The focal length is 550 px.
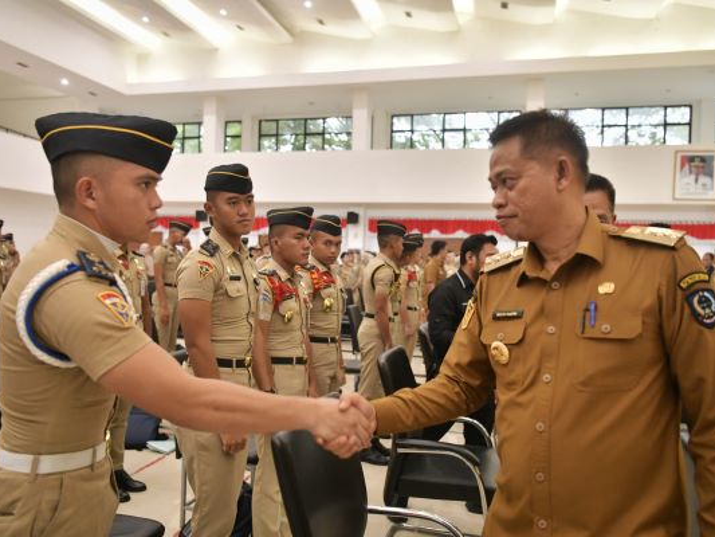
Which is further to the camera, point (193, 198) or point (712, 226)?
point (193, 198)

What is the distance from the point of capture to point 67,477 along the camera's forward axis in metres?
1.24

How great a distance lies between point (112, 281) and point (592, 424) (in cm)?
111

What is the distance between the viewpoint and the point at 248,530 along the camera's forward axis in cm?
273

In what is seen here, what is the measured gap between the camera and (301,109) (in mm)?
15568

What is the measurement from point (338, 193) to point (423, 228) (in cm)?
219

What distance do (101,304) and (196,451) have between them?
1.27 m

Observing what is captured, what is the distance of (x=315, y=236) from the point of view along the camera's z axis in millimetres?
4100

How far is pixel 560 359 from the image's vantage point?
4.21 feet

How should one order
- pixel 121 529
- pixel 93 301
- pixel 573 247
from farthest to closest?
1. pixel 121 529
2. pixel 573 247
3. pixel 93 301

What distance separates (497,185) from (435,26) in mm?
12733

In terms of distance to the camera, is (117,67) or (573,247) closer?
(573,247)

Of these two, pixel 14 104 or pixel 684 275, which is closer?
pixel 684 275

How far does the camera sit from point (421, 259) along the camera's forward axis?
452 inches

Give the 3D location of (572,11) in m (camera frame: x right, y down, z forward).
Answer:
(4.71, -5.64, 12.15)

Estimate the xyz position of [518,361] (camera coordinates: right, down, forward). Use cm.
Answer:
(40, 23, 136)

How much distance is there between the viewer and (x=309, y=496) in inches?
56.5

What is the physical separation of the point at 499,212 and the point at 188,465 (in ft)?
5.45

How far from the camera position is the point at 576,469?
3.99ft

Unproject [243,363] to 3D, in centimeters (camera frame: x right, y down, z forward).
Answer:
(-52, 43, 252)

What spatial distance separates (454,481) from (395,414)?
1029mm

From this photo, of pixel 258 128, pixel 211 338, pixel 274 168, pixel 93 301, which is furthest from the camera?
pixel 258 128

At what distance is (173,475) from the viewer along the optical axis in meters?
3.65
